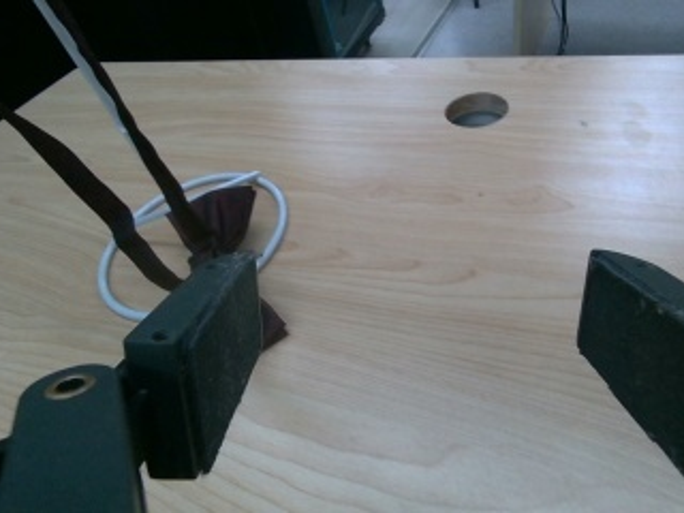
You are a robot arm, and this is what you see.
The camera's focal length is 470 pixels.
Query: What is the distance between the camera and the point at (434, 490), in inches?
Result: Estimated at 7.5 in.
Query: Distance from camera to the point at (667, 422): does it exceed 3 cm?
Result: Yes.
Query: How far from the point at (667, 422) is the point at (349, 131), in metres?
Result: Best guess: 0.337 m.
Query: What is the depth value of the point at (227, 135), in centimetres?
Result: The depth is 42.2 cm.
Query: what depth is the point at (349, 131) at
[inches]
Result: Around 14.9 in.
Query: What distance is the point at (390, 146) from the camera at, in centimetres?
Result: Approximately 35.2 cm.
